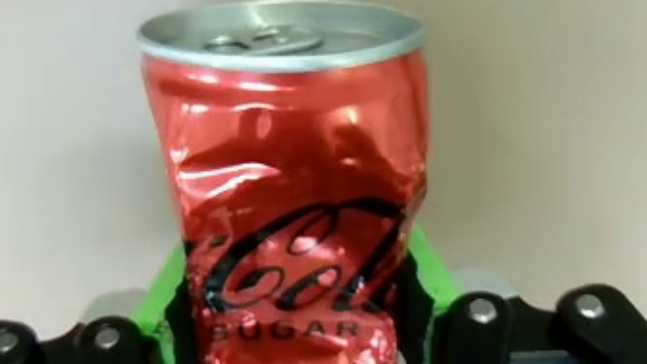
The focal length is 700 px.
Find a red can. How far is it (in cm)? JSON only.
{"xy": [287, 103], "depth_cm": 11.3}
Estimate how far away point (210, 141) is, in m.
0.117
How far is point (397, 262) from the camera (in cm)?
12.4
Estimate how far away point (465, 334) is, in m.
0.100
